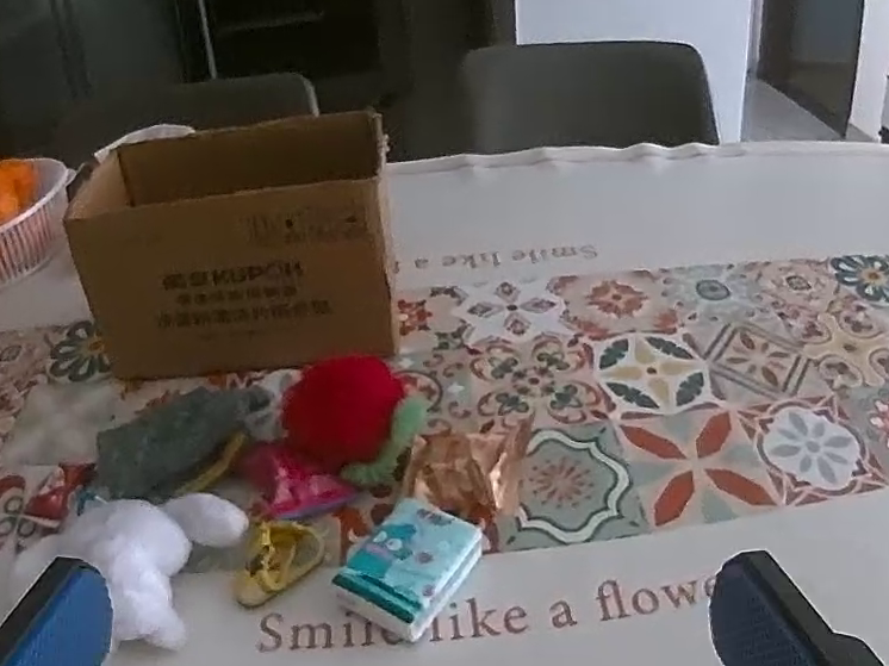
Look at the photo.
Would a photo of the plush toy at (x=348, y=412) taken from the same distance as one of the cardboard box at (x=222, y=251) show it larger?
no

Which would you need a bigger bag to carry, the plush toy at (x=348, y=412) or the cardboard box at (x=222, y=251)?
the cardboard box

Right or left: which direction should I push the cardboard box at (x=222, y=251) to widen its gap from the photo's centre line?
left

